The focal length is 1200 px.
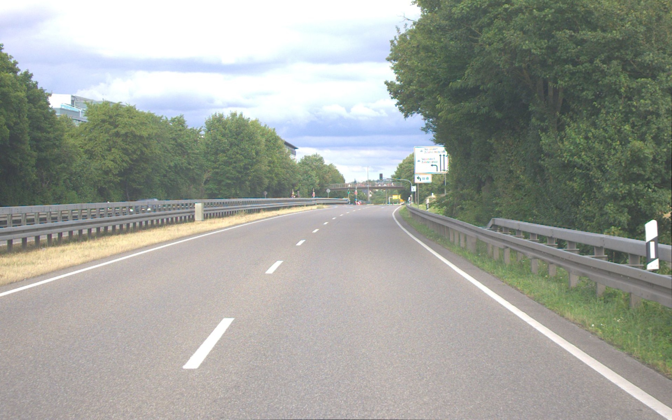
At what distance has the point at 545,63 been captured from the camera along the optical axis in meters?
28.1

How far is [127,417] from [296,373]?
218 centimetres

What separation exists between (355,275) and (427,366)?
36.5 ft

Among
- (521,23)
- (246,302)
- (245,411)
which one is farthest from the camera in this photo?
(521,23)

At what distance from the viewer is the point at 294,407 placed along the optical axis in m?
8.51

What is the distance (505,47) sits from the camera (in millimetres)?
28167

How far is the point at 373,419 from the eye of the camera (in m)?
8.00

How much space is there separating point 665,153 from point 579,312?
33.3ft

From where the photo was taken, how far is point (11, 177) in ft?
232

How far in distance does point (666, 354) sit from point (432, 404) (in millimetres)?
3673

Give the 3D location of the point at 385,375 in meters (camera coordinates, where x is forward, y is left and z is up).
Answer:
(9.84, -0.42, -1.38)

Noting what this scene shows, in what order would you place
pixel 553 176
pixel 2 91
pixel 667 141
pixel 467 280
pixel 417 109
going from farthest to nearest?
pixel 2 91 > pixel 417 109 > pixel 553 176 > pixel 667 141 > pixel 467 280

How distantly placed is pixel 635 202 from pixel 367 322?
1179 cm

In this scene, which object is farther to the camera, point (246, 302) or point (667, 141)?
point (667, 141)

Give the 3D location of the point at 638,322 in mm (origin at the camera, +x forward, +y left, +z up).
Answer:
(13682, -3474, -1321)

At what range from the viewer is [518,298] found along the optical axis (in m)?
17.0

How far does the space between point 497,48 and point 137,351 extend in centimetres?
1854

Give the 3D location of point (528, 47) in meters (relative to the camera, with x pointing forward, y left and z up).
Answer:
(27.45, -4.45, 3.61)

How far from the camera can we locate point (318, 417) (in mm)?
8000

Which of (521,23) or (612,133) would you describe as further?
(521,23)

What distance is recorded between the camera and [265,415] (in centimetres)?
812

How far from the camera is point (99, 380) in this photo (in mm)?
9501

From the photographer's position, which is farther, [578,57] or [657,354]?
[578,57]
